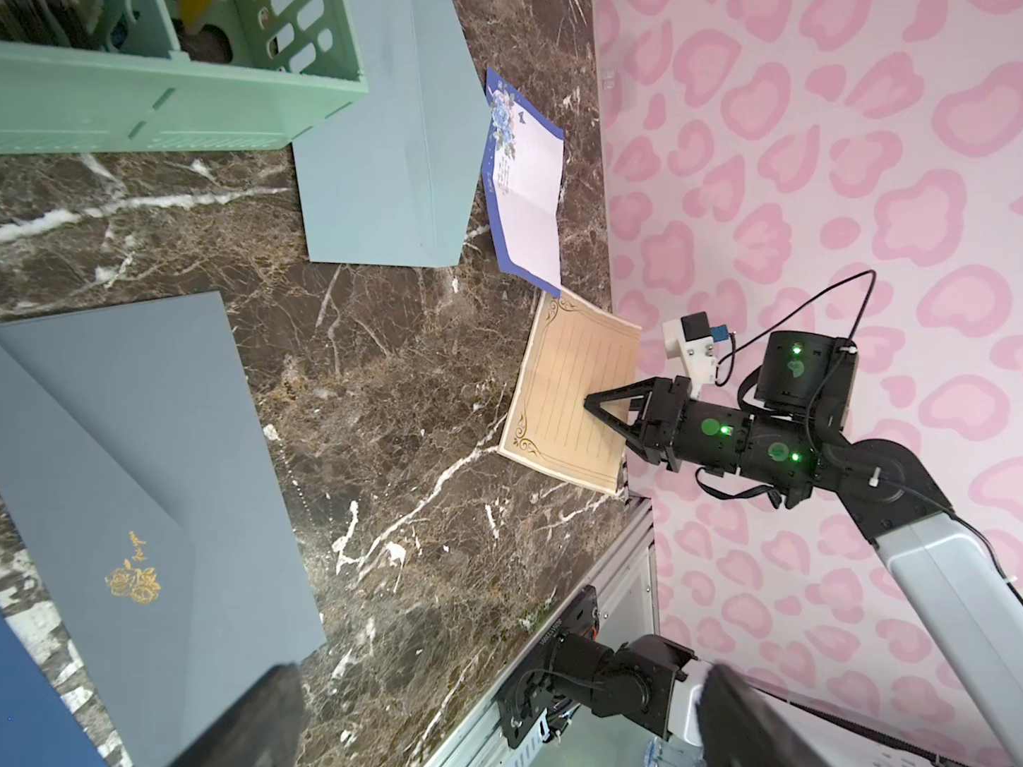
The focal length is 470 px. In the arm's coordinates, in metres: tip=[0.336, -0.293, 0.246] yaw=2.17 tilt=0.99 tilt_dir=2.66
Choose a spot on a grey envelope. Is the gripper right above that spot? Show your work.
Grey envelope: at (104, 406)
Spot straight below the gripper: (127, 514)
Offset right in the picture ≈ -0.007 m
Offset up in the picture ≈ 0.050 m
Picture right, in the arm's axes = (cos(yaw), sin(yaw)) = (cos(2.17), sin(2.17)) = (-0.564, 0.826)
Picture up, in the arm's axes = (-sin(yaw), cos(yaw)) = (-0.826, -0.564)
Move = offset right * picture right + offset up * picture up = -0.007 * (-0.564, 0.826) + 0.050 * (-0.826, -0.564) = (-0.037, -0.034) m
Target = tip + move = (0.336, -0.293) + (-0.037, -0.034) = (0.299, -0.327) m
Distance to move = sqrt((-0.037)^2 + (-0.034)^2) = 0.050 m
Lined up (within 0.02 m)? 0.050 >= 0.02, so no
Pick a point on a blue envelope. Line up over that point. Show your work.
Blue envelope: at (387, 165)
Spot straight below the gripper: (127, 514)
Offset right in the picture ≈ 0.152 m
Offset up in the picture ≈ 0.204 m
Picture right, in the arm's axes = (cos(yaw), sin(yaw)) = (cos(2.17), sin(2.17)) = (-0.564, 0.826)
Picture up, in the arm's axes = (-sin(yaw), cos(yaw)) = (-0.826, -0.564)
Move = offset right * picture right + offset up * picture up = 0.152 * (-0.564, 0.826) + 0.204 * (-0.826, -0.564) = (-0.254, 0.010) m
Target = tip + move = (0.336, -0.293) + (-0.254, 0.010) = (0.082, -0.283) m
Distance to move = sqrt((-0.254)^2 + 0.010^2) = 0.254 m
Lined up before moving (within 0.02 m)? 0.254 >= 0.02, so no
